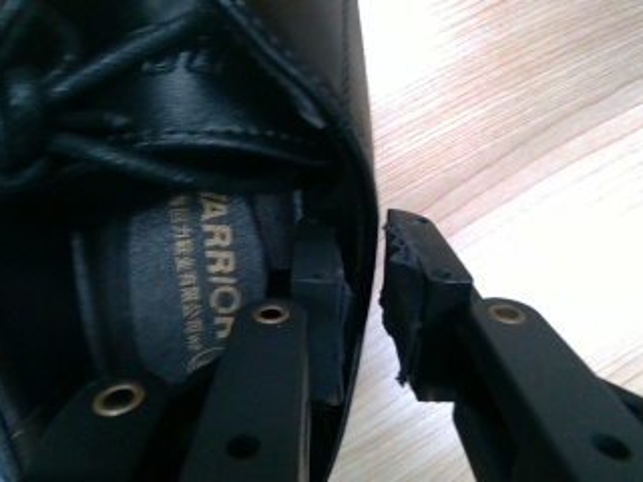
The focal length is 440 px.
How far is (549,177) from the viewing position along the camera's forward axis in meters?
0.179

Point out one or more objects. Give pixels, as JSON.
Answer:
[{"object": "shoe", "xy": [141, 151]}]

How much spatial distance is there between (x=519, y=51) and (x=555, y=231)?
75mm

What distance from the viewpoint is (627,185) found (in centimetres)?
18.4

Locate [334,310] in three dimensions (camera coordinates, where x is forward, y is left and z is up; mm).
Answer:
(81, -2, -13)

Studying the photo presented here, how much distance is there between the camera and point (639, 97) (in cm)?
17.8

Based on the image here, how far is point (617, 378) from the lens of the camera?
7.76 inches

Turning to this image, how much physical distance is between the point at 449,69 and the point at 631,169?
90 millimetres

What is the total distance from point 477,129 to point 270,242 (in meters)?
0.101

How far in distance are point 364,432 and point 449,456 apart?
0.135 feet

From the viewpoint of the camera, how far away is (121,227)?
0.424 ft

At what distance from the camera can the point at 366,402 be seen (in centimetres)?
18.4

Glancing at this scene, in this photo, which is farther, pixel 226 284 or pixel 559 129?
pixel 559 129

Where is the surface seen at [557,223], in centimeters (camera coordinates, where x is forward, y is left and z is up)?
(18.3, -9.9, 0.7)

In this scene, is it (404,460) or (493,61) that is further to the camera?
(404,460)

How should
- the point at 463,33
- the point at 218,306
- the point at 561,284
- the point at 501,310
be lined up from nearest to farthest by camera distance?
the point at 501,310, the point at 218,306, the point at 463,33, the point at 561,284

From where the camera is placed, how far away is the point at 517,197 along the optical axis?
7.03 inches

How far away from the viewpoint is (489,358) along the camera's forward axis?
67 millimetres
